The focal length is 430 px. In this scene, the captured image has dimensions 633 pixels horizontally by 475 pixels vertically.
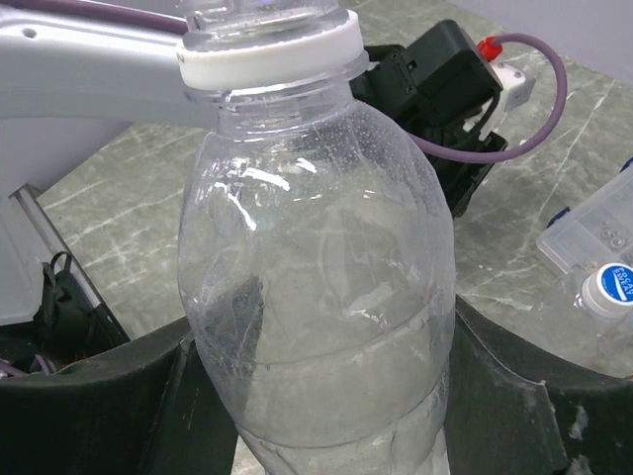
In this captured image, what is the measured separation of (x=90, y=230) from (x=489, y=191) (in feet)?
1.860

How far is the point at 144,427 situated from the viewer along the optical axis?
7.3cm

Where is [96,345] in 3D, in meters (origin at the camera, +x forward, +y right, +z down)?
(0.553, -0.267, 0.133)

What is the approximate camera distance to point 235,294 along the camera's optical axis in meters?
0.087

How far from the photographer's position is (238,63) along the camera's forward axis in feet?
0.253

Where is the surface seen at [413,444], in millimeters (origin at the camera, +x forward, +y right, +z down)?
(104, 24, 51)

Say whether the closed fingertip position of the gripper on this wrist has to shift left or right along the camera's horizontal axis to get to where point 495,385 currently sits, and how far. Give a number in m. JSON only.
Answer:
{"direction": "right", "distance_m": 0.021}

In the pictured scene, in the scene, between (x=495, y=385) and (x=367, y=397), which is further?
(x=367, y=397)

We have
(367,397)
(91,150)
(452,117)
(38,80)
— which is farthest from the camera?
(91,150)

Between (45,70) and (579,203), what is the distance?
1.737 ft

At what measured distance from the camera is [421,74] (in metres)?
0.298

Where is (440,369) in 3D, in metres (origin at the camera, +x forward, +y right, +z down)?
(0.103, 0.031, 0.033)

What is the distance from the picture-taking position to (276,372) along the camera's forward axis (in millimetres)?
89

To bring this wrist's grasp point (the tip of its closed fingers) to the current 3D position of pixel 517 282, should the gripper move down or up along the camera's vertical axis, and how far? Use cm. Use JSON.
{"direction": "down", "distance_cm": 3.4}

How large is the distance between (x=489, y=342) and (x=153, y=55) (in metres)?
0.233

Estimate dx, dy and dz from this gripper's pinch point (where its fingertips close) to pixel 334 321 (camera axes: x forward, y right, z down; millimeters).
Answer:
(-63, -6, -1)

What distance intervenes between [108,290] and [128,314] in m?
0.052

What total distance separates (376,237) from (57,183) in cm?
76.7

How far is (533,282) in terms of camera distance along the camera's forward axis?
0.466 meters

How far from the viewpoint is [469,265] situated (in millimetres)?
493

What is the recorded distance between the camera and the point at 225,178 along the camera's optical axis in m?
0.087

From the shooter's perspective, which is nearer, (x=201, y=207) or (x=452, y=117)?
(x=201, y=207)

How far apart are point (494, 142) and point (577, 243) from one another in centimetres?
15.3

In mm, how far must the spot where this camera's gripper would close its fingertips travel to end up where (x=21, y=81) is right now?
210

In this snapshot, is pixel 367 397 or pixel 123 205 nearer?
pixel 367 397

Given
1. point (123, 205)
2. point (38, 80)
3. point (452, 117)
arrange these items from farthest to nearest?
point (123, 205) > point (452, 117) > point (38, 80)

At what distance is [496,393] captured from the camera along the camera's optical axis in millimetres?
71
